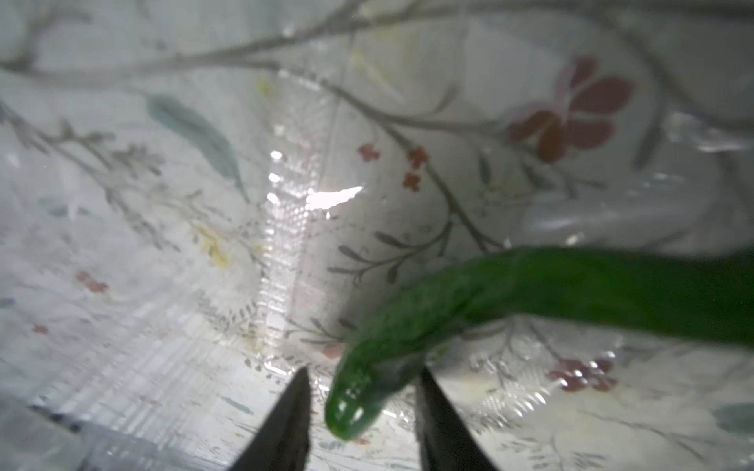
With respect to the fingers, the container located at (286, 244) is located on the left.
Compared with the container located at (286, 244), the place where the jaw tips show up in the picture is lower.
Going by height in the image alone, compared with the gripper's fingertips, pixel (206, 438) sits lower.
